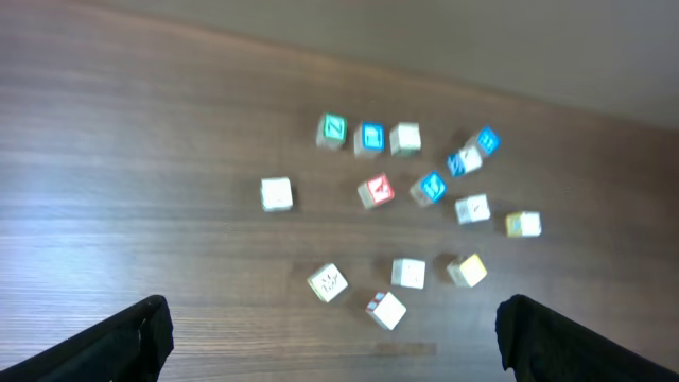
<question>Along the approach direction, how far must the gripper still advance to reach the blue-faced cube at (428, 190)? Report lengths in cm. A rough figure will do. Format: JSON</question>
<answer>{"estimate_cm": 33}</answer>
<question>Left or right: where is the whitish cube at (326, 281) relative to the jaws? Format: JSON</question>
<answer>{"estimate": "left"}</answer>
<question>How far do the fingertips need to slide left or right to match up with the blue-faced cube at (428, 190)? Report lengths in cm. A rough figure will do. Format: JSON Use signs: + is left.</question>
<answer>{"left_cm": -11}</answer>
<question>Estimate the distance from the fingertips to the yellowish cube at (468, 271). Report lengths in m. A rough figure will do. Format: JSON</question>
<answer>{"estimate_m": 0.38}</answer>
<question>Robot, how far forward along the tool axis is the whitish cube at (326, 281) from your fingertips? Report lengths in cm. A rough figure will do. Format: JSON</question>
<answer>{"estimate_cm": 23}</answer>
